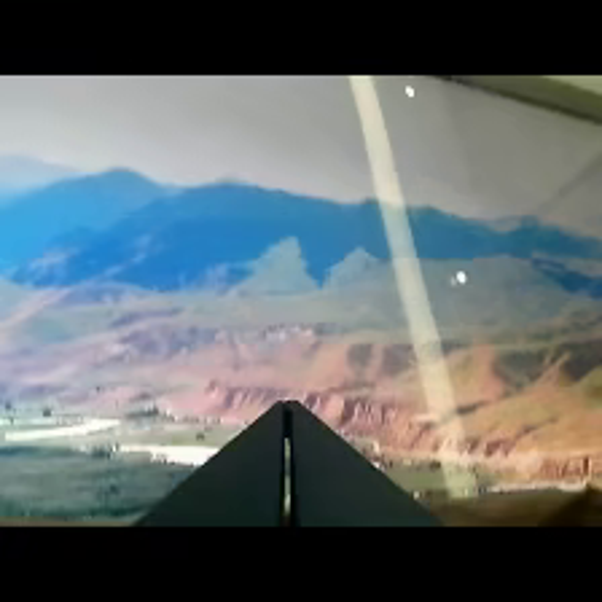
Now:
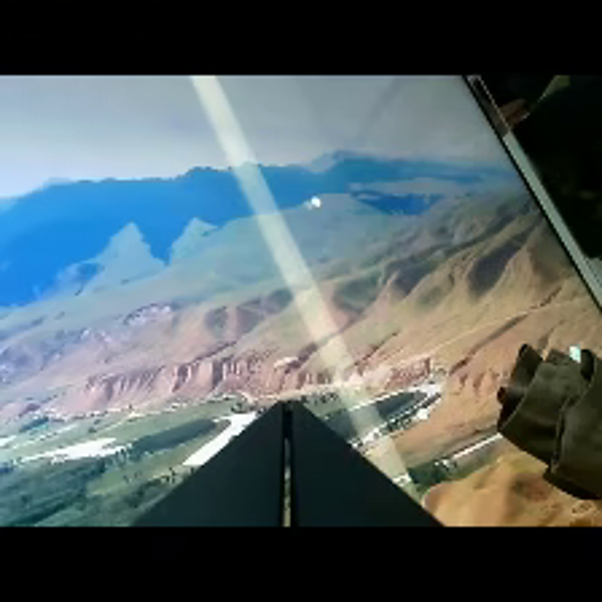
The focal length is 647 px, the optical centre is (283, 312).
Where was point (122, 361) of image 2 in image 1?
[250, 373]
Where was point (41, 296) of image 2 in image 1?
[184, 288]
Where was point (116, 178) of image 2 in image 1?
[287, 191]
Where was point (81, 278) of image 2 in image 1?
[229, 280]
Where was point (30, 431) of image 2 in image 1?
[137, 420]
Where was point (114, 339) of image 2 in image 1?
[247, 349]
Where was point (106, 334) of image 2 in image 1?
[240, 341]
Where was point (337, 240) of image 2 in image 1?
[507, 306]
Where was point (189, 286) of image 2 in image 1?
[337, 314]
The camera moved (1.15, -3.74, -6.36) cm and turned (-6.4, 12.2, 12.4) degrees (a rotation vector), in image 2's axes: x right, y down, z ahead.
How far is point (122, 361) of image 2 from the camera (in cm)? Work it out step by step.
Same point in image 1: (250, 373)
Lens distortion: small
Corrected for the turn = (250, 373) rotated by (6.4, -12.2, -12.4) degrees = (116, 323)
Parallax in y = 323 - 361 = -38 px
Pixels from centre = 323 - 312 = 11 px
Depth = (focal length * move down - pixels from centre * move ahead) / parallax = (647 * (-3.74) - 11 * (-6.36)) / (-38) = (-2419.78 - (-69.96)) / (-38) = -2349.82 / (-38) = 61.8 cm
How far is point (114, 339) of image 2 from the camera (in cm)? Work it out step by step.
Same point in image 1: (247, 349)
Lens distortion: small
Corrected for the turn = (247, 349) rotated by (6.4, -12.2, -12.4) degrees = (107, 299)
Parallax in y = 299 - 339 = -40 px
Pixels from centre = 299 - 312 = -13 px
Depth = (focal length * move down - pixels from centre * move ahead) / parallax = (647 * (-3.74) - (-13) * (-6.36)) / (-40) = (-2419.78 - 82.68) / (-40) = -2502.46 / (-40) = 62.6 cm
